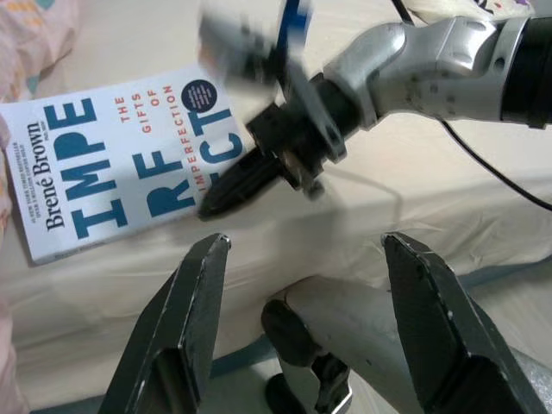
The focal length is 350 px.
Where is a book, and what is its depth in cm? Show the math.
Pixel: (109, 163)
Endpoints: (14, 185), (237, 130)
Span in the image = √((237 - 14)² + (185 - 130)²) = 230 px
Actual span ≈ 19.2 cm
Distance = focal length × actual span / span in the image = 350 × 19.2 / 230 = 29.2 cm
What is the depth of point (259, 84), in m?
0.245
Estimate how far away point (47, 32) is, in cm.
39.9
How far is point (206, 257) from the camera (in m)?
0.089
